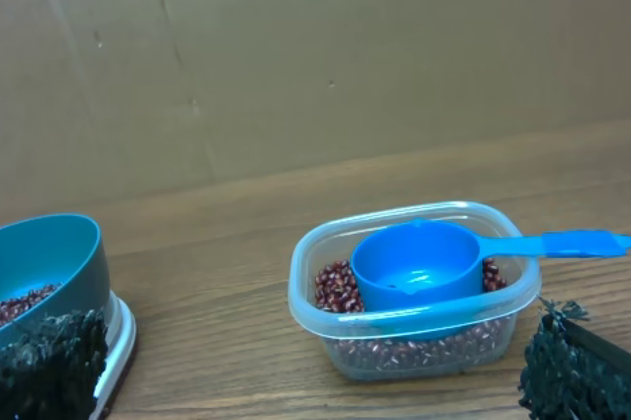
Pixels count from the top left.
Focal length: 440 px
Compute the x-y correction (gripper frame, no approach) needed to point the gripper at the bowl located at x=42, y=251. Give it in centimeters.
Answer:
25.1cm left and 15.2cm down
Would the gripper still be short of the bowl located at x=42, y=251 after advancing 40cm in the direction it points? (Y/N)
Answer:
N
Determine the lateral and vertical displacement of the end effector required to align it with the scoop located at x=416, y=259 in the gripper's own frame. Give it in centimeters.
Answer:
7.2cm right and 12.8cm down
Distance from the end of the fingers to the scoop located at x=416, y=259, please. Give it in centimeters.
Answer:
around 25.5cm
